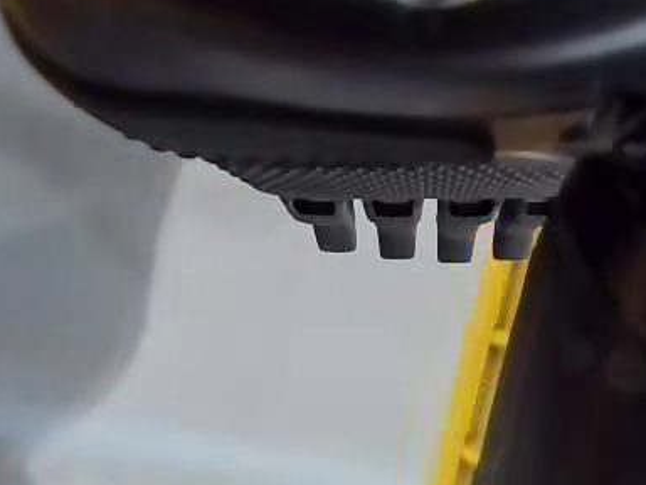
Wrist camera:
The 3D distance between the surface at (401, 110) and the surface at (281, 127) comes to 1.8 cm.
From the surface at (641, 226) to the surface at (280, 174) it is 5.8 cm.
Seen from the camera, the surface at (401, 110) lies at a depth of 6.5 cm.
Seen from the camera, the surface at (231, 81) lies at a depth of 6.7 cm.
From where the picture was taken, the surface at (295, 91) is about 6.6 cm away.
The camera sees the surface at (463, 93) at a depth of 6.0 cm.
